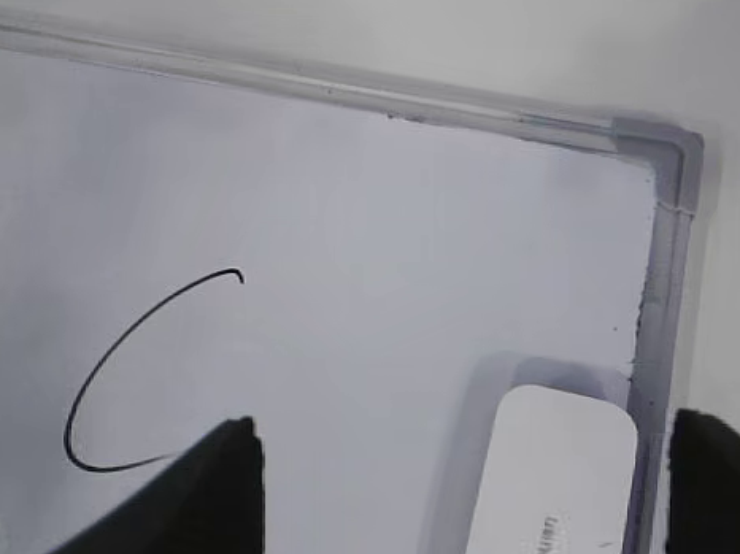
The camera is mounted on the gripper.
[request] Tell me whether the jaws would still fall short of the broken curved stroke once pushed 40 cm along their axis. Yes or no?
[reply] No.
[request] How far do I need to slide sideways to line up with the broken curved stroke?
[reply] Left 17.2 cm.
